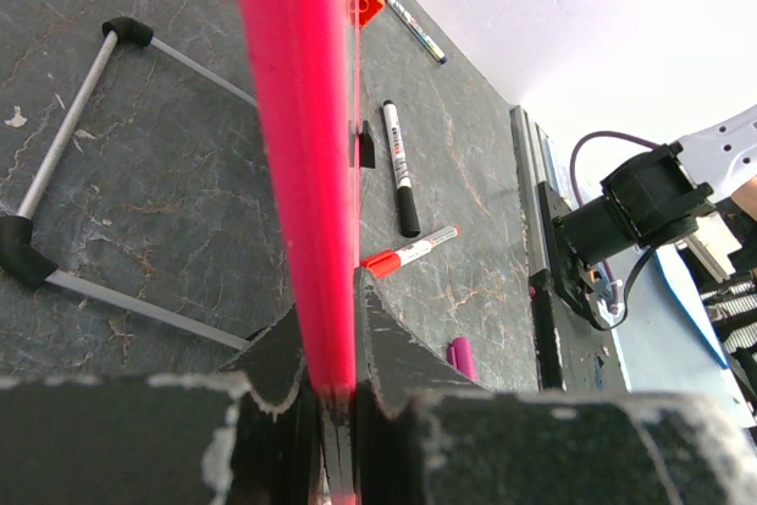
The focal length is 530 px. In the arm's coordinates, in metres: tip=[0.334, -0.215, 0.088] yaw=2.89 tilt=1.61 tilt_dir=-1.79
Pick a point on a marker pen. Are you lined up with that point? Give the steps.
Marker pen: at (386, 261)
Going straight down, the gripper lands at: (194, 384)
Error right in the image: about 0.105 m
Error up in the image: about 0.107 m
Image right, in the arm's axes = (cos(yaw), sin(yaw)) = (cos(2.89), sin(2.89)) = (-0.969, 0.249)
Image up, in the arm's axes = (-sin(yaw), cos(yaw)) = (-0.249, -0.969)
Move = error right * image right + error up * image up = 0.105 * (-0.969, 0.249) + 0.107 * (-0.249, -0.969) = (-0.128, -0.078) m
New position = tip + move = (0.334, -0.215) + (-0.128, -0.078) = (0.206, -0.293) m
Length of the move = sqrt((-0.128)^2 + (-0.078)^2) = 0.150 m
Lined up (within 0.02 m)? 0.150 >= 0.02, so no
